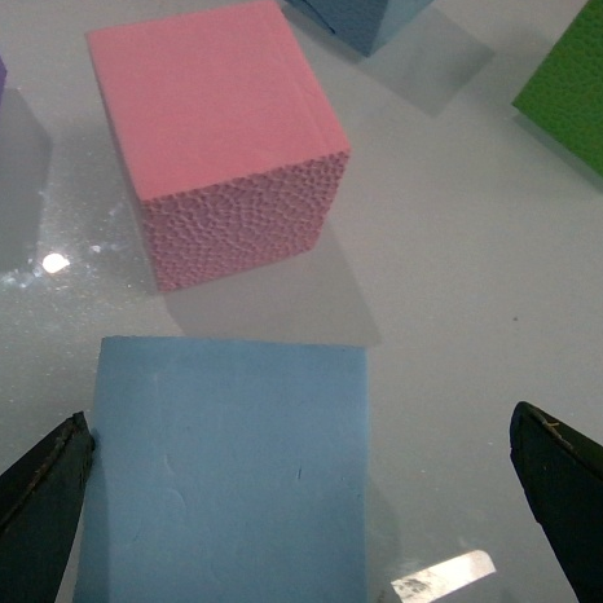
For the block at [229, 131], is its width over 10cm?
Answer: No.
